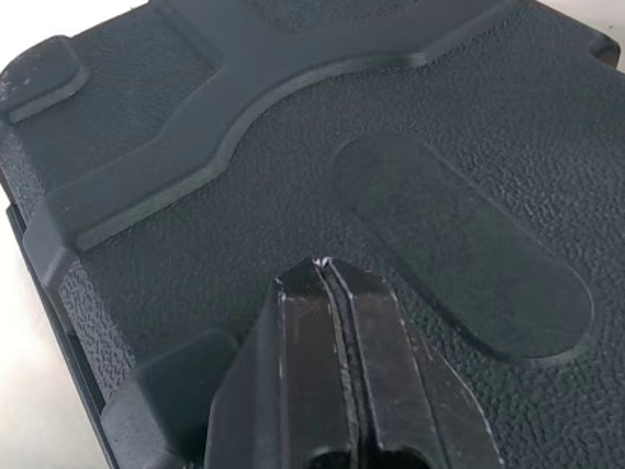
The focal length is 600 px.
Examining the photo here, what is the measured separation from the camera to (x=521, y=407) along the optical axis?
9.1 centimetres

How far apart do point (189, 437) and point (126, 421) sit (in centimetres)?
1.3

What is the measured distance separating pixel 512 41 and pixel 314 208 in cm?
6.7

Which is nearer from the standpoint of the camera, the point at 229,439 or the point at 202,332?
the point at 229,439

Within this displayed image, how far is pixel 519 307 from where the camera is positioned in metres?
0.100

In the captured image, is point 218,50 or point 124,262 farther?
point 218,50

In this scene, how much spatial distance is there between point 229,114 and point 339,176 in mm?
30

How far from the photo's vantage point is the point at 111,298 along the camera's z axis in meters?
0.107

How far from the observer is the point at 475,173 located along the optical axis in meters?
0.119

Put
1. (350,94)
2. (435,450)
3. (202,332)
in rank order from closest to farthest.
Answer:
1. (435,450)
2. (202,332)
3. (350,94)

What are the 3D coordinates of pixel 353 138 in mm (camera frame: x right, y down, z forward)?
(8, -20, 126)

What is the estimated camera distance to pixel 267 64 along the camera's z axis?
14.1cm

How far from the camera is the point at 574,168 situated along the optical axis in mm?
119

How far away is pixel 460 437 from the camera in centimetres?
6.2

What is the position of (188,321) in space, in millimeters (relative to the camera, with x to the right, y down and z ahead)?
(-22, 15, 103)

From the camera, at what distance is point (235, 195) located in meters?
0.119

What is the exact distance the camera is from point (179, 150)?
12.5 centimetres

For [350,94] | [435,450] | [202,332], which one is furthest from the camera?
[350,94]

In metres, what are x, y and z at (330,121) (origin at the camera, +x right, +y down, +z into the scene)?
(0.004, -0.024, 0.129)

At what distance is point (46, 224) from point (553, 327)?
0.097 m

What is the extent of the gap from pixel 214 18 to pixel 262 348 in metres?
0.113

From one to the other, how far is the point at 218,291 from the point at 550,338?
0.183 ft

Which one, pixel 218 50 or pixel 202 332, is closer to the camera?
pixel 202 332
